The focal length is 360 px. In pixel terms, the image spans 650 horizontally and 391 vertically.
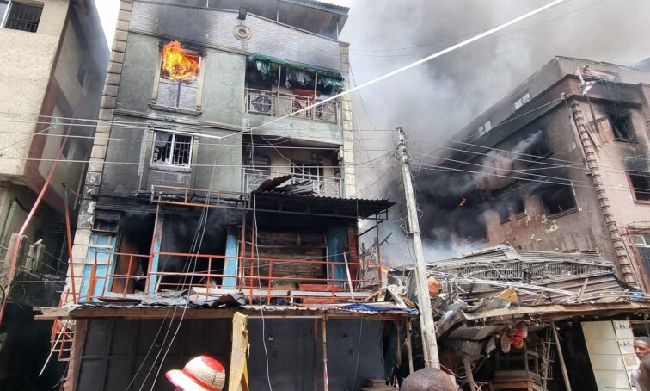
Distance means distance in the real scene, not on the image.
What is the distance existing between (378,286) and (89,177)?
1166cm

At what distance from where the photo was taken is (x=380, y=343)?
479 inches

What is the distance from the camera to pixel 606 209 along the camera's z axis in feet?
65.8

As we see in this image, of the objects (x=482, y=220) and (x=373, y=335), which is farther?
(x=482, y=220)

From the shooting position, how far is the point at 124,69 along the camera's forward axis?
1499 cm

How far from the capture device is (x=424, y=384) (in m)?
1.97

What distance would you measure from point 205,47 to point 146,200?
7980mm

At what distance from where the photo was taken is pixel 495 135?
93.2 ft

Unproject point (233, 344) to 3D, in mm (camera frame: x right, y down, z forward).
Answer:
(-2210, 3546, 8354)

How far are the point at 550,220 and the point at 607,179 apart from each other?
3.72 m

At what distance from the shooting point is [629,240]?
1947 cm

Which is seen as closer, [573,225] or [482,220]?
[573,225]

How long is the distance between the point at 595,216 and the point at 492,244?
8077mm

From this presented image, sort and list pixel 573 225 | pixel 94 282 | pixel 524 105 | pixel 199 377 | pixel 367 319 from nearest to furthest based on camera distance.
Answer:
pixel 199 377 → pixel 94 282 → pixel 367 319 → pixel 573 225 → pixel 524 105

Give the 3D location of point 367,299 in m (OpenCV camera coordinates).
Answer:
(1.38, 3.48, 12.00)

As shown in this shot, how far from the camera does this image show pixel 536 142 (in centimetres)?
2548

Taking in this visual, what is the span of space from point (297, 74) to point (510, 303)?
13284 millimetres

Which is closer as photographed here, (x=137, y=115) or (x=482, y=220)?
(x=137, y=115)

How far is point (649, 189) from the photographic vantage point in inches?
856

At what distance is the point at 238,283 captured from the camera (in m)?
12.8

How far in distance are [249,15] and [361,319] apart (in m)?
15.5

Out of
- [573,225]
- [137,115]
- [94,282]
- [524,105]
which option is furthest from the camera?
[524,105]

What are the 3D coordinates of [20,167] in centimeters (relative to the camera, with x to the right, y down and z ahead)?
(-1120, -102, 1256)
